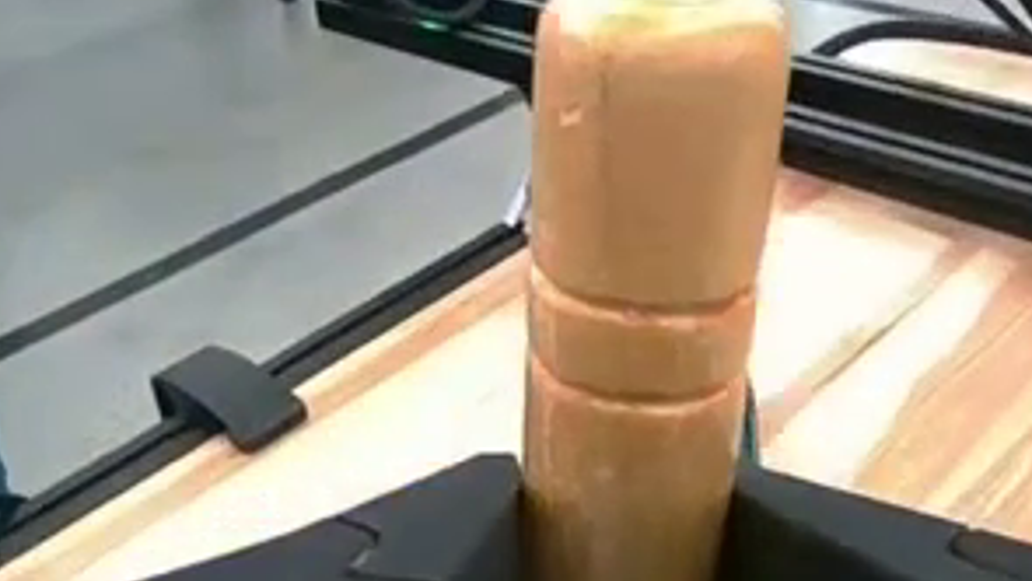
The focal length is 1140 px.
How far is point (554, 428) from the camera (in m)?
0.089
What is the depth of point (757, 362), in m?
0.386
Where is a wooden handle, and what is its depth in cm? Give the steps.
Location: (652, 309)
Edges: (521, 452), (734, 459)
Size in pixels = sqrt((734 - 521)**2 + (459 - 452)**2) = 213 px
Actual size ~ 1.7 cm
Distance = focal length * actual size / size in pixels = 1140 * 1.7 / 213 = 9.1 cm
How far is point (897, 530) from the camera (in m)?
0.075
